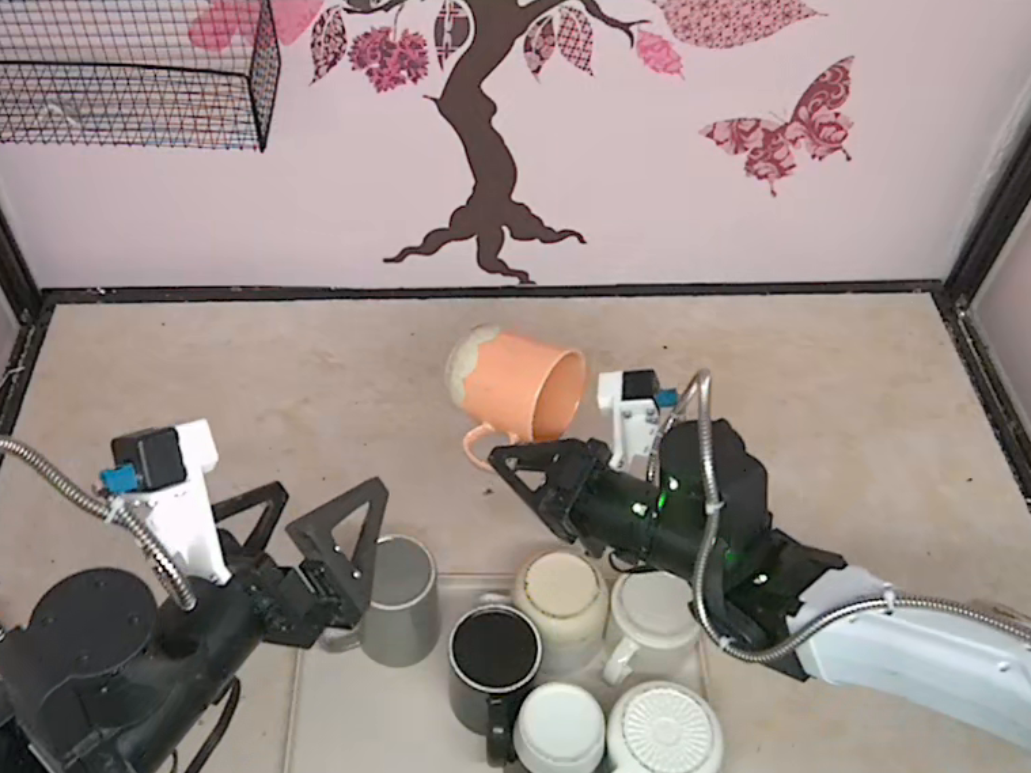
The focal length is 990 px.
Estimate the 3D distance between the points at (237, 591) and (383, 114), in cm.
69.4
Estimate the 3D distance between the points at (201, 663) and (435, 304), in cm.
76.2
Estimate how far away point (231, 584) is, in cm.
54.6
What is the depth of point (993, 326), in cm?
124.1
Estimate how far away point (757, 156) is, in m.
1.165
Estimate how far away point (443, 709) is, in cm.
89.3
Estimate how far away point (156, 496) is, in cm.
52.6
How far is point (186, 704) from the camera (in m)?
0.513
